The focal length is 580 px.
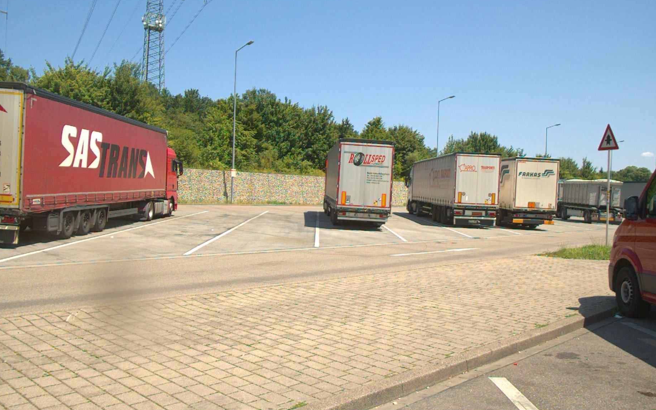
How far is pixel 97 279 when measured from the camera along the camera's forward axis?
34.4 ft

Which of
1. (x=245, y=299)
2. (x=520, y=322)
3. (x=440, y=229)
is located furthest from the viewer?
(x=440, y=229)

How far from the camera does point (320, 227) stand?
27.2m

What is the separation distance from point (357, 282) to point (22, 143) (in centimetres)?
984

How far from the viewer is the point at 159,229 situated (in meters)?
22.5

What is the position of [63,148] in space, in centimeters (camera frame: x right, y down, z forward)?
(-769, -156, 1685)

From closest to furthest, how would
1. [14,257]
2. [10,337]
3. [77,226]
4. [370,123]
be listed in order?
[10,337], [14,257], [77,226], [370,123]

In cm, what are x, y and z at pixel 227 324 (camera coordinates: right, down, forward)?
(-111, 126, 643)

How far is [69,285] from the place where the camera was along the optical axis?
9.85 m

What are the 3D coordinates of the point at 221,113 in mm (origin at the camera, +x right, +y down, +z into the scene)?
(-9575, -7828, 51861)

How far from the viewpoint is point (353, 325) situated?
21.8ft

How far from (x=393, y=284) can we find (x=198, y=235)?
1268 centimetres

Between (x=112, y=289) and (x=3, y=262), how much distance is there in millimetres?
5210

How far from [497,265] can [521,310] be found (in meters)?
5.14

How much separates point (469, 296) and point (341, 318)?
8.91 feet

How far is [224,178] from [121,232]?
28072 millimetres

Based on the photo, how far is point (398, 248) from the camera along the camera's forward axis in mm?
18917

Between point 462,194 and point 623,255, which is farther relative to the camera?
point 462,194

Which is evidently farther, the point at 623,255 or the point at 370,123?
the point at 370,123

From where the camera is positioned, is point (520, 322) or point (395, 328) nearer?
point (395, 328)

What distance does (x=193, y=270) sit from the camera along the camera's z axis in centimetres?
1194

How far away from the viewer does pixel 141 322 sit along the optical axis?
6404mm

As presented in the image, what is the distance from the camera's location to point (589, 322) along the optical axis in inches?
295
